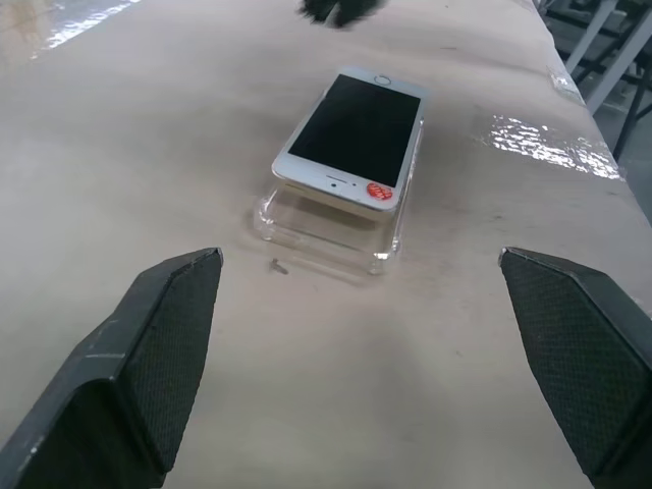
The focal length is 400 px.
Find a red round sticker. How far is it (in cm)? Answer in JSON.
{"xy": [379, 193], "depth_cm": 16.7}
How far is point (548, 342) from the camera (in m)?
0.078
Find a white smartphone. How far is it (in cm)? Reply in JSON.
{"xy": [351, 148], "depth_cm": 18.2}
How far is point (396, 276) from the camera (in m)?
0.157
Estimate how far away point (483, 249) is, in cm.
17.5
